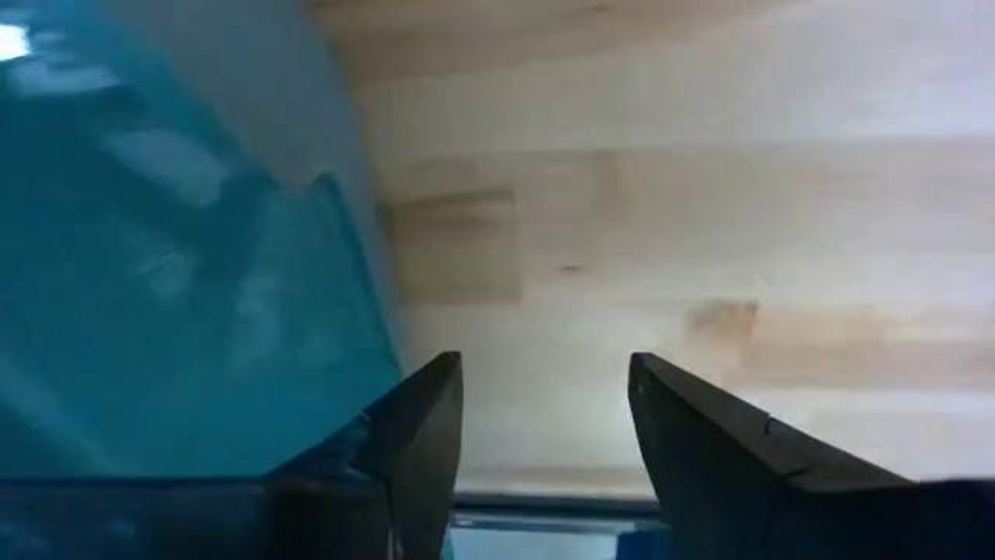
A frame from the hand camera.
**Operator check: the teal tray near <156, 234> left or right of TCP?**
left

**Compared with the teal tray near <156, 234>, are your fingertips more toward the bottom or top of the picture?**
bottom

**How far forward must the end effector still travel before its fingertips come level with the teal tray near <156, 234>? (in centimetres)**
3.4

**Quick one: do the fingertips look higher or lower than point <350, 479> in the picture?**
higher

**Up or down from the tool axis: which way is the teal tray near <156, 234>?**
up

